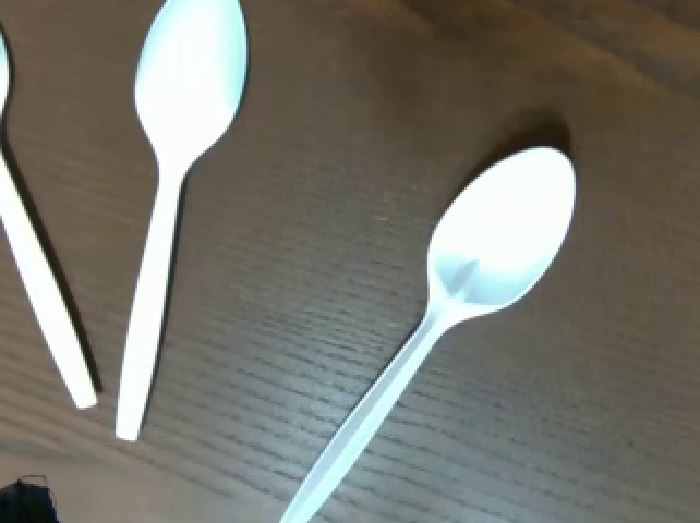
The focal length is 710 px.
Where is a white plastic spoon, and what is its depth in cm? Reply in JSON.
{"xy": [502, 227], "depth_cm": 22.8}
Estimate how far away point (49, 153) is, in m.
0.253
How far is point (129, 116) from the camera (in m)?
0.247
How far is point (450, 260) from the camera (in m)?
0.234
